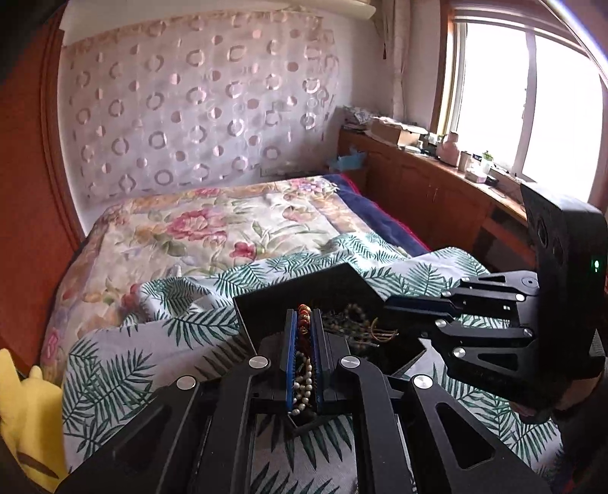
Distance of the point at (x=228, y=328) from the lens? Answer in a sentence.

The point at (x=228, y=328) appears at a camera distance of 9.4 inches.

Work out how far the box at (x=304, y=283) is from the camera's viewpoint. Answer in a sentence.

The distance between the lens and the box at (x=304, y=283) is 9.1 inches.

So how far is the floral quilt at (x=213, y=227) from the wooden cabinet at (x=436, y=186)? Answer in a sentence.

The distance separating the floral quilt at (x=213, y=227) and the wooden cabinet at (x=436, y=186) is roughly 50.8 inches.

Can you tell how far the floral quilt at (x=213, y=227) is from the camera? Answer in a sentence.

Judging by eye, the floral quilt at (x=213, y=227) is 35.4 inches from the camera.

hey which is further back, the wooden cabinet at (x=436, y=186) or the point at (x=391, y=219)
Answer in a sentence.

Between the wooden cabinet at (x=436, y=186) and the point at (x=391, y=219), the more distant from the lens is the wooden cabinet at (x=436, y=186).

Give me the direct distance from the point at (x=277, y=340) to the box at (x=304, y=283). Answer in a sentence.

Taking depth into account, the point at (x=277, y=340) and the box at (x=304, y=283) are 5.2 inches apart.

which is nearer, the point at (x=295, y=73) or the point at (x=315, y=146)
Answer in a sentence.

When the point at (x=295, y=73) and the point at (x=315, y=146) are compared by distance to the camera, the closer is the point at (x=295, y=73).

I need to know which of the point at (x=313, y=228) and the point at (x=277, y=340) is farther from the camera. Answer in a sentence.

Depth comparison of the point at (x=313, y=228) and the point at (x=277, y=340): the farther is the point at (x=313, y=228).

